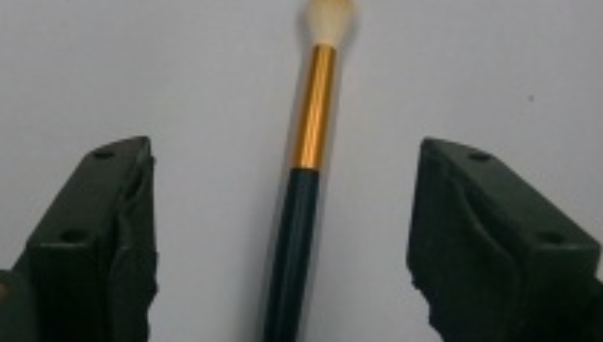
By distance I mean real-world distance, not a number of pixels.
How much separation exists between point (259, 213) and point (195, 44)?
0.165 feet

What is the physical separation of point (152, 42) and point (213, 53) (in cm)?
1.7

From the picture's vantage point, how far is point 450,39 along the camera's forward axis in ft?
0.598

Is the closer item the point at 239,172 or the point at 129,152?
the point at 129,152

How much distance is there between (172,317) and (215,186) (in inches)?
1.33

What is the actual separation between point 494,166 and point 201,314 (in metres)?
0.076

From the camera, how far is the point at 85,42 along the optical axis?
166 millimetres

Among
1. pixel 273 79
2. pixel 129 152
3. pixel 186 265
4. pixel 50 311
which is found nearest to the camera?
pixel 50 311

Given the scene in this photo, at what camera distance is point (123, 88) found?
0.532 feet

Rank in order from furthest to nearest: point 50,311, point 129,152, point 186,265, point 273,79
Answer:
1. point 273,79
2. point 186,265
3. point 129,152
4. point 50,311

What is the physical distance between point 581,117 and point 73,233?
146 mm

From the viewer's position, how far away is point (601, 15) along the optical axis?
0.192m

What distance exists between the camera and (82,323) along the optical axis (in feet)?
0.250

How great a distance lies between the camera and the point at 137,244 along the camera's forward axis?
0.092 metres

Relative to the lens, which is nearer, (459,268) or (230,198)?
(459,268)

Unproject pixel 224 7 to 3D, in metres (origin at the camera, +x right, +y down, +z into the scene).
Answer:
(-0.022, -0.045, 0.176)

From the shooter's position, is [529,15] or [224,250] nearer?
[224,250]

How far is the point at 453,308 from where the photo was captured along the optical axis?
0.096 metres

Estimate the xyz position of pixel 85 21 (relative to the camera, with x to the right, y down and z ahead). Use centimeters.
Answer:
(-5.8, -4.0, 16.8)

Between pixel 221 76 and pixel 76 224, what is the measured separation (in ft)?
0.311

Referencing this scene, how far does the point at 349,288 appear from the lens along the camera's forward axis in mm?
150

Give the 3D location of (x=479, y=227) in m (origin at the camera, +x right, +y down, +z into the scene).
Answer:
(0.024, 0.008, 0.089)

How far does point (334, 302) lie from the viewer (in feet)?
0.488
